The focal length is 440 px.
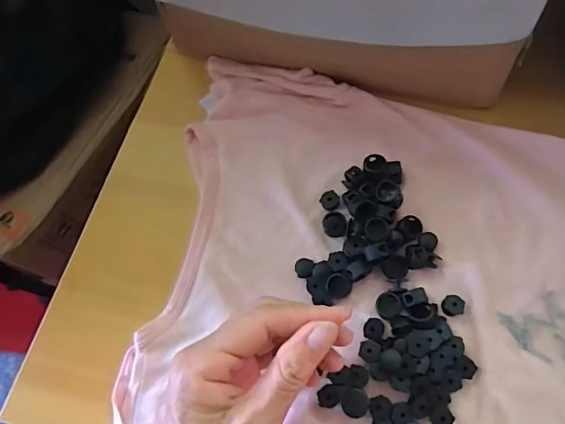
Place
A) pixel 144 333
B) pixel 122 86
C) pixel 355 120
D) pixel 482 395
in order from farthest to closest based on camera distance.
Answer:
pixel 122 86 → pixel 355 120 → pixel 144 333 → pixel 482 395

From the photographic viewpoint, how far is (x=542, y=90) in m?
0.339

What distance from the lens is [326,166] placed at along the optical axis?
12.97 inches

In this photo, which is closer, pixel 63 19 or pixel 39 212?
pixel 39 212

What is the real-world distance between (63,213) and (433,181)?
0.338m

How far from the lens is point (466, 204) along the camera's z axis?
1.002 ft

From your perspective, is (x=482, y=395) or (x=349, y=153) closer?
(x=482, y=395)

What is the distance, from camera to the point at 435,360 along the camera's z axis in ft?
0.883

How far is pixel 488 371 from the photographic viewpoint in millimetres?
267

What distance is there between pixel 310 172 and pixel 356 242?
67mm

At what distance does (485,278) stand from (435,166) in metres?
0.088

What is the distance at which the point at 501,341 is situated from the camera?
0.272 meters

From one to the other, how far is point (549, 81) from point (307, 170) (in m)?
0.213

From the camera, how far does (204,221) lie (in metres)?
0.328

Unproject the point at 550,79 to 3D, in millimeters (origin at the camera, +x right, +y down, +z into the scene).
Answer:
(220, -109, 336)

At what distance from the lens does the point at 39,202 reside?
420 mm

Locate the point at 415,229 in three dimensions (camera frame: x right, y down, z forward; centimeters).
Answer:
(9.4, 1.2, 30.1)

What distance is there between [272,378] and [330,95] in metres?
0.216

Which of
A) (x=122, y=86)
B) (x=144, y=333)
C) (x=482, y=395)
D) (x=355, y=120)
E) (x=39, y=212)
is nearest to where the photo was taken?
(x=482, y=395)

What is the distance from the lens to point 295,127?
0.342m

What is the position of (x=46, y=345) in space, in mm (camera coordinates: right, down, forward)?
(-157, 90, 319)

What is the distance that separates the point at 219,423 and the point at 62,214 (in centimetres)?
29.9

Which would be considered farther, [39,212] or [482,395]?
[39,212]
